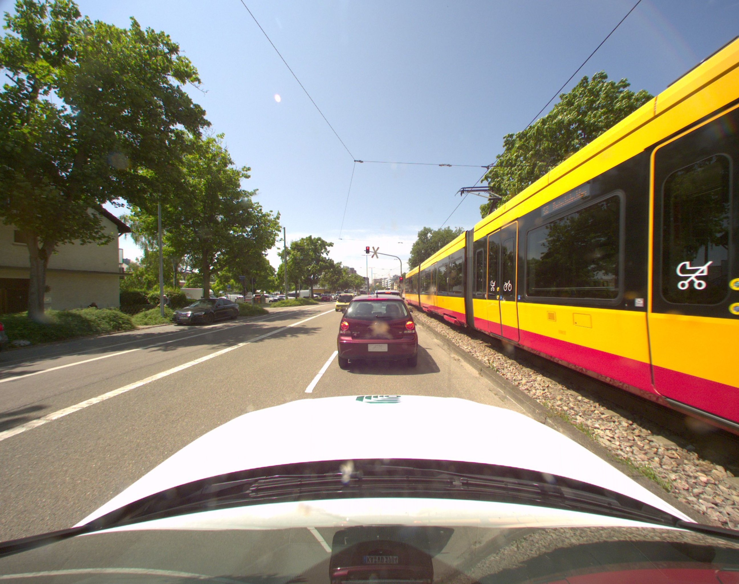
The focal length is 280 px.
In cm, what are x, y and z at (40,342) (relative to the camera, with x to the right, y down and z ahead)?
(-1165, 178, 963)

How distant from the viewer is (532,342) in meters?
4.83

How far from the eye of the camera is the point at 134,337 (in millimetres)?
11299

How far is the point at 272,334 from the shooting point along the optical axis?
33.0 feet

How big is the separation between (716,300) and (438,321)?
463 inches

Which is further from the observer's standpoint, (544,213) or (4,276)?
(4,276)

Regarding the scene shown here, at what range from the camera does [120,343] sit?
32.4 ft

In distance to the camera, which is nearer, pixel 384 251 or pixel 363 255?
pixel 384 251

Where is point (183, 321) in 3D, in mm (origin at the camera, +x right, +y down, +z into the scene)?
(-10278, 1650, 14892)

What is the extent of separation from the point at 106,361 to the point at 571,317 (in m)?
9.85

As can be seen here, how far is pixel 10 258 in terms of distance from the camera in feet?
49.0

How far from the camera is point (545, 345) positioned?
447cm

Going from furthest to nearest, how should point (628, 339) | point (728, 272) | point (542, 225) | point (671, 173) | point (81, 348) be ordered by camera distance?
point (81, 348), point (542, 225), point (628, 339), point (671, 173), point (728, 272)

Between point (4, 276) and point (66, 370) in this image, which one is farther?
point (4, 276)

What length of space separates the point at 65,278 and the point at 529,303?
25.3 meters

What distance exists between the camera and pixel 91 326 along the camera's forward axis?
38.0 feet

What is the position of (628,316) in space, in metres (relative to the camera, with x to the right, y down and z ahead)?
(2.68, 0.28, 2.93)

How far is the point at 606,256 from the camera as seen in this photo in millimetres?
3213

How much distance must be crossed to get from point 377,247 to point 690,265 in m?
27.9

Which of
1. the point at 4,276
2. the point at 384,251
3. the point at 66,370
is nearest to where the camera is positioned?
the point at 66,370

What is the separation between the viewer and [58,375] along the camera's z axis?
18.4 feet

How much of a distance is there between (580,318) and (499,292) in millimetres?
2463

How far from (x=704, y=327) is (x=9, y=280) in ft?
84.1
